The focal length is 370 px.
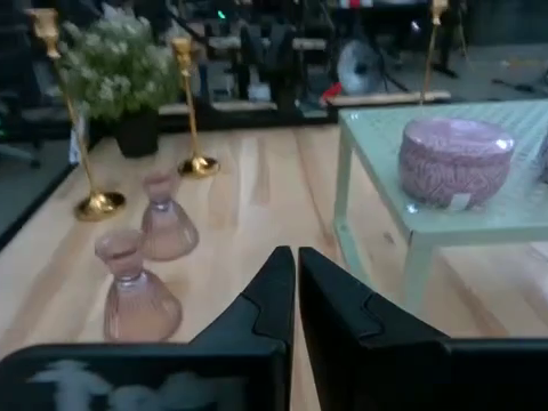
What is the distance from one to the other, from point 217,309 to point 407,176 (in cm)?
20.7

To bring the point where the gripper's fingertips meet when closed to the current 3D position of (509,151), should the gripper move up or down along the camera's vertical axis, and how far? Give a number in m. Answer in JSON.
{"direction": "up", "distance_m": 0.048}

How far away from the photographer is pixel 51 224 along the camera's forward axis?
462 mm

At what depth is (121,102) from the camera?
1.708 ft

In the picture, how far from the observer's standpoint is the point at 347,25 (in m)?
3.297

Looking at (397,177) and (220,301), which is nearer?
(397,177)

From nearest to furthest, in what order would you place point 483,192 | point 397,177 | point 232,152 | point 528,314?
point 483,192
point 397,177
point 528,314
point 232,152

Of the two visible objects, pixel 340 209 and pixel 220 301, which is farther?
pixel 340 209

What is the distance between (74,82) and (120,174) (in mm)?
144

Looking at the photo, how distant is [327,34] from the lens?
53.8 cm

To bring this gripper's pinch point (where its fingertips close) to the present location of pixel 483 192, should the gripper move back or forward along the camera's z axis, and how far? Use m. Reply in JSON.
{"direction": "forward", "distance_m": 0.101}

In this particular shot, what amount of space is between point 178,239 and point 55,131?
475 mm

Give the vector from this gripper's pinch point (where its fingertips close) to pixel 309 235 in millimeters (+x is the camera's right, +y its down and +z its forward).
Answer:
(33, 17, 320)

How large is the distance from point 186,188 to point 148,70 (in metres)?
0.182

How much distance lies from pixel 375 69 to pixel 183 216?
3092 mm

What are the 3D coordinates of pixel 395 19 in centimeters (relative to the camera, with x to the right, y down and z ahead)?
(108.3, -165.4, 331.3)

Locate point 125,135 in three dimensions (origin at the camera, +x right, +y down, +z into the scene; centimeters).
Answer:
(-23.8, -11.2, 58.7)

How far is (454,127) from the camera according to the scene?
0.742 ft

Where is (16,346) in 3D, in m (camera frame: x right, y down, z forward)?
(-0.218, 0.120, 0.308)

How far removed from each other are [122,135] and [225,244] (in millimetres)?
296

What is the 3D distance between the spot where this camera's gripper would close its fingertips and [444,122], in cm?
17.3

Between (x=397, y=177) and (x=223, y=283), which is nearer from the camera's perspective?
(x=397, y=177)

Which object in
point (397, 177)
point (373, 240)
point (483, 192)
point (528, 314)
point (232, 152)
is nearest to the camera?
point (483, 192)

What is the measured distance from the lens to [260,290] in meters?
0.077

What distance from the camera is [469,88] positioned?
2.996m

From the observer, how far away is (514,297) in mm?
342

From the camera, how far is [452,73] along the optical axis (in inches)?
130.30
